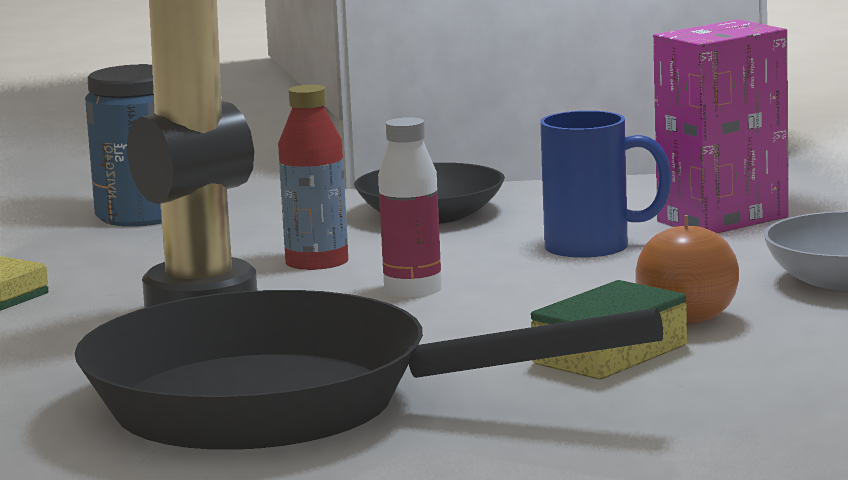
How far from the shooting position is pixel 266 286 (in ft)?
6.624

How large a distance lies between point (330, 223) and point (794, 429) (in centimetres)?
53.7

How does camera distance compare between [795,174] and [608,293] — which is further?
[795,174]

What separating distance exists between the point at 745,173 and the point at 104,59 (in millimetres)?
1086

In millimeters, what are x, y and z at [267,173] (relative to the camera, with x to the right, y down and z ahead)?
(-149, -63, 2387)

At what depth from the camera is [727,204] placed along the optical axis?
2109 millimetres

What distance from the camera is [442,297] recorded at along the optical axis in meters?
1.967

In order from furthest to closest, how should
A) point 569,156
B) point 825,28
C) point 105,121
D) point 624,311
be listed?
point 825,28 → point 105,121 → point 569,156 → point 624,311

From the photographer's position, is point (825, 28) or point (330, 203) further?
point (825, 28)

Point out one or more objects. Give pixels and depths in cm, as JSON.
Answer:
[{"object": "mug", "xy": [592, 182], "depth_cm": 204.2}, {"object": "bottle", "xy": [409, 212], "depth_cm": 195.3}]

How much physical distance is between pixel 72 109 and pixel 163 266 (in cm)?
78.3

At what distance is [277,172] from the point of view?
94.06 inches

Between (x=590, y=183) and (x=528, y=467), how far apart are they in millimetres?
488

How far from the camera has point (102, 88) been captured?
219.0 cm

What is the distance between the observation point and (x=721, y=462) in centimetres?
159.1

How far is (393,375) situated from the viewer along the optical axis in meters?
1.685

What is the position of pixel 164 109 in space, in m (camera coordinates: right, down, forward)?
(-0.195, -0.098, 1.892)

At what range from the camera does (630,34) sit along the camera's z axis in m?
2.283
